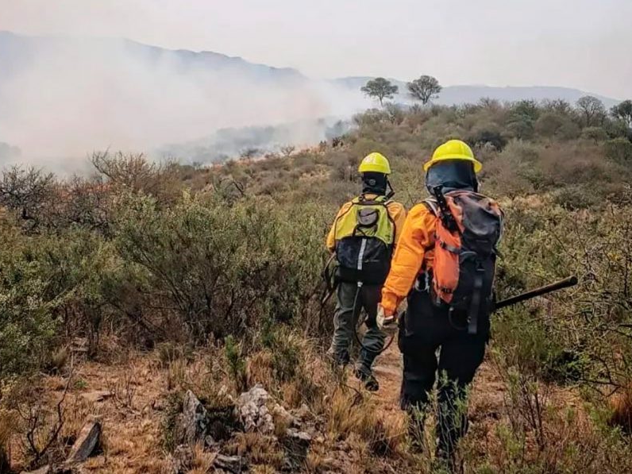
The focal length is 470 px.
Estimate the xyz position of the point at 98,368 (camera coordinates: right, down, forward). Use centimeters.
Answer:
(-198, 119, 427)

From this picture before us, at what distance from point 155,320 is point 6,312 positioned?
1.75 m

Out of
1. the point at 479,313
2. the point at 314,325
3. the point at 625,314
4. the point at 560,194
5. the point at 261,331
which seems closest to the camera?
the point at 479,313

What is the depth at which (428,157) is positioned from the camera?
81.8 feet

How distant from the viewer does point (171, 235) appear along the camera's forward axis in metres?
4.67

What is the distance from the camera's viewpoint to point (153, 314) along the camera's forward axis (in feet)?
16.6

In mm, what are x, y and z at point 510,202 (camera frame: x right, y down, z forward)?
(4662, -837, 11418)

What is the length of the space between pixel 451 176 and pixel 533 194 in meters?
16.8

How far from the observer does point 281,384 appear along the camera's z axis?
362cm

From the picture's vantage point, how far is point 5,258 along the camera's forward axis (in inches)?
168

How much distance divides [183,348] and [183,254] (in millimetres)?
928

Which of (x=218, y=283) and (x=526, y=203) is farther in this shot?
(x=526, y=203)

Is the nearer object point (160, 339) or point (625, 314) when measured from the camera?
point (625, 314)

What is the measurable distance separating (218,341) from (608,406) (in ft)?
10.3

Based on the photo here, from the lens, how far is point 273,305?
4.99 meters

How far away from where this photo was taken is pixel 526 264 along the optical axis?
530 cm

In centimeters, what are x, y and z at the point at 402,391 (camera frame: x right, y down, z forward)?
(57, 102, 314)

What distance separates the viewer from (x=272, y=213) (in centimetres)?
616

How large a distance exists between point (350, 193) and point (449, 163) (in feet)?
51.1

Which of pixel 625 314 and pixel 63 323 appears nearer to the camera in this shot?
pixel 625 314

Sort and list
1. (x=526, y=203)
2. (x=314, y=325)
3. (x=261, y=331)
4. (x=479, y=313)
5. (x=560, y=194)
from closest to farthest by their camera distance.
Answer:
(x=479, y=313) < (x=261, y=331) < (x=314, y=325) < (x=526, y=203) < (x=560, y=194)

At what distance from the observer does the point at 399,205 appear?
436 cm

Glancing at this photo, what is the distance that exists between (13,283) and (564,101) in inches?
1457
